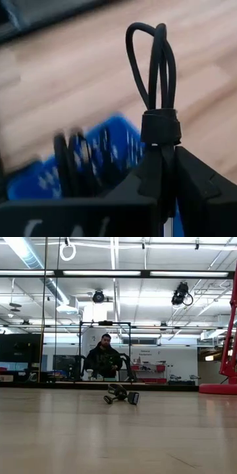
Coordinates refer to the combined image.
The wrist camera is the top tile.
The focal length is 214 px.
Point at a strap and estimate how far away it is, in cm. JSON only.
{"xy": [160, 126], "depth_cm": 9.8}
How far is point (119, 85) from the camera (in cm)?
30.5
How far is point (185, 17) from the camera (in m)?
0.391
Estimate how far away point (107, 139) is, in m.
0.203
